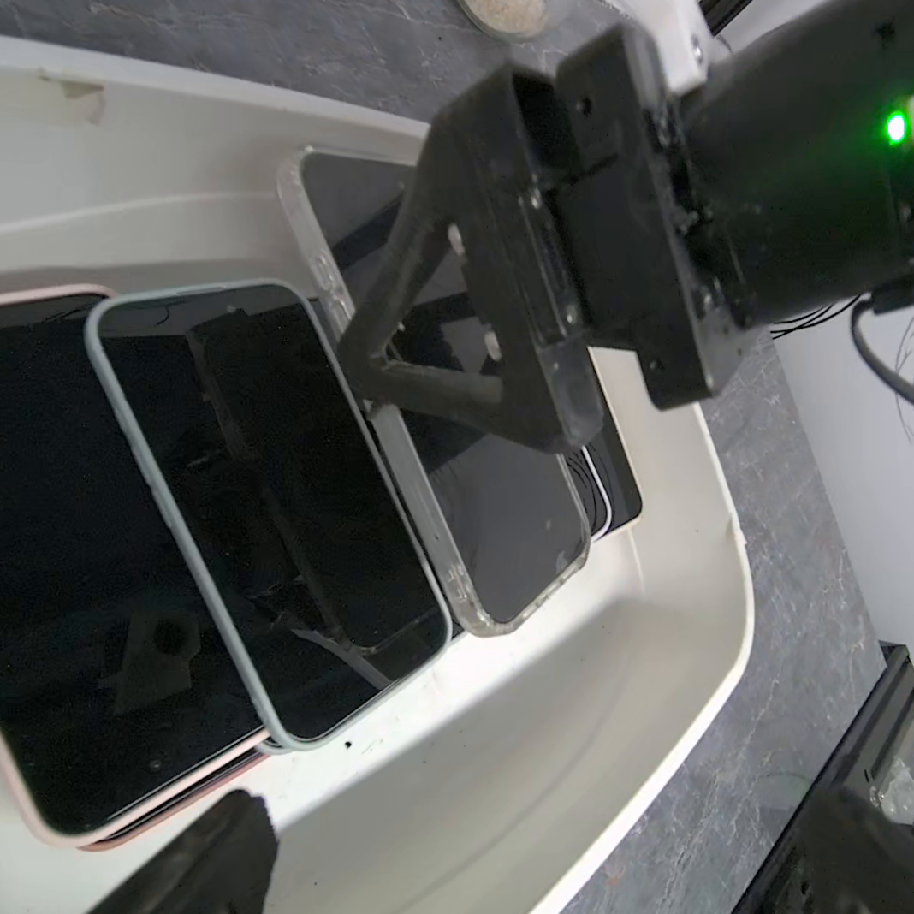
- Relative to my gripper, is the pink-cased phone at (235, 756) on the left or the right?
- Left.
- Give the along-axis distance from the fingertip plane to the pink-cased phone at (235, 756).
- 65 mm.
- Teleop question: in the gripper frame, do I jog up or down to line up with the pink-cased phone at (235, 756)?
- Down.
